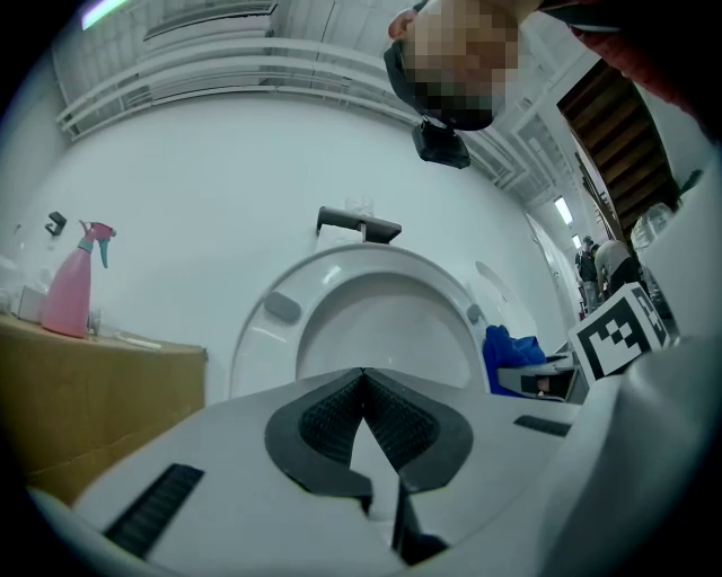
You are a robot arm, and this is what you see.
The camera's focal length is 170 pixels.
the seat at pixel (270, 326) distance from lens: 6.2 in.
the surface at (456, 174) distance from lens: 53.2 in.
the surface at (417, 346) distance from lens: 8.3 in.
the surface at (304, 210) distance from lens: 23.3 in.
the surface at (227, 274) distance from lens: 16.6 in.
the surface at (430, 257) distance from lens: 28.9 in.
